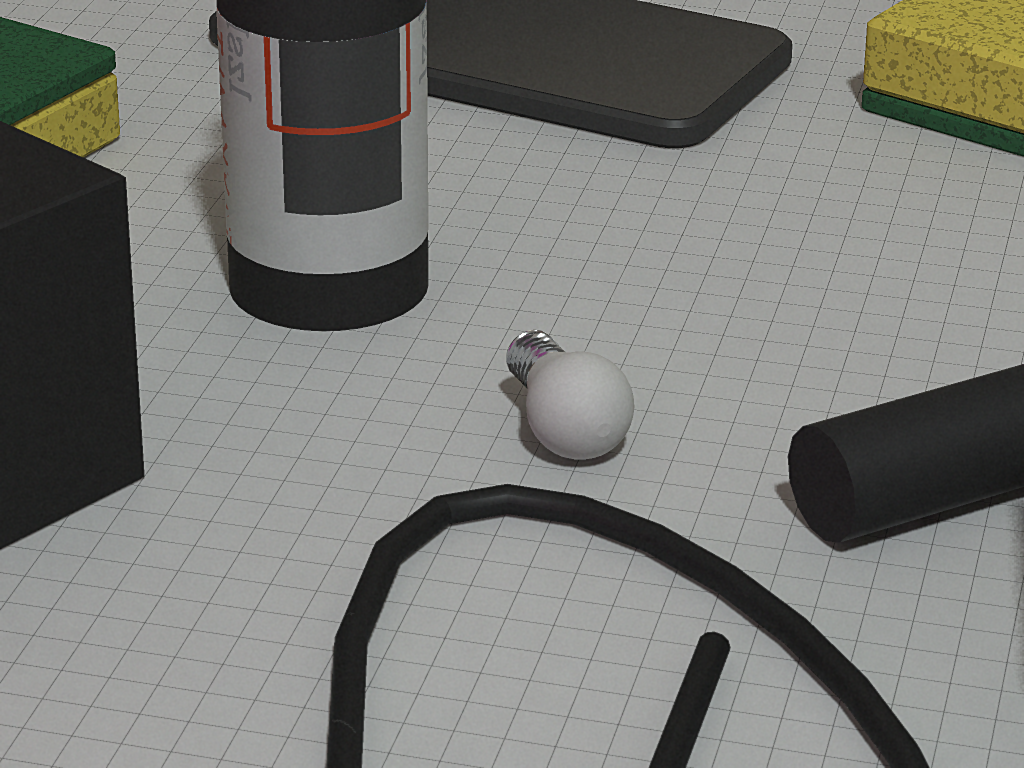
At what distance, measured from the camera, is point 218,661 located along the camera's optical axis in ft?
1.930

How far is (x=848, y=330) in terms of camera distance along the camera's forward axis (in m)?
0.708

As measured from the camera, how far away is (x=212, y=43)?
2.806 ft

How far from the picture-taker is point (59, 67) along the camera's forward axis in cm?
77.5

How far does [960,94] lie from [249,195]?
0.206 metres

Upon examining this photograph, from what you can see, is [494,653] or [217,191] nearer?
[494,653]

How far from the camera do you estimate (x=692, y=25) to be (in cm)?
84.7

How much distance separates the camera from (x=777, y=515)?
636 millimetres

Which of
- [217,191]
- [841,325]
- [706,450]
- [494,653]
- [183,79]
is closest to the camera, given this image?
[494,653]

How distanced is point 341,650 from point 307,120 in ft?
0.488

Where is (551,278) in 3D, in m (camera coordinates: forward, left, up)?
(0.730, -0.009, 0.025)

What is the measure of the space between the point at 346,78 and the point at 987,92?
0.647 ft

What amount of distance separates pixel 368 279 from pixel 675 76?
0.490 feet

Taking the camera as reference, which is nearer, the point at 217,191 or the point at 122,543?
the point at 122,543

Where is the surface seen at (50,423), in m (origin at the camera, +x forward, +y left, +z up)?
(0.620, 0.094, -0.008)

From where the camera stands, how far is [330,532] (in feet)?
2.065

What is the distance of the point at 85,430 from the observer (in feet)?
2.063
